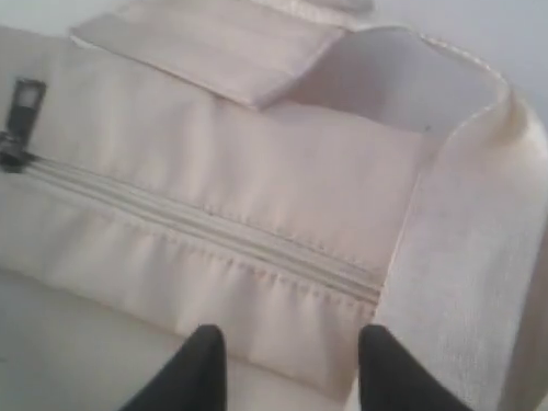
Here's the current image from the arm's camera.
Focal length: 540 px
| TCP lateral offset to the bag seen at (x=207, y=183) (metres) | left: 0.028 |
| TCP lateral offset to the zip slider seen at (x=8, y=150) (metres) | left: 0.102 |
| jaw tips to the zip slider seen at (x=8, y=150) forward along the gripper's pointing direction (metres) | 0.095 |
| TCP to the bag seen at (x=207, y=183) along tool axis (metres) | 0.078 |
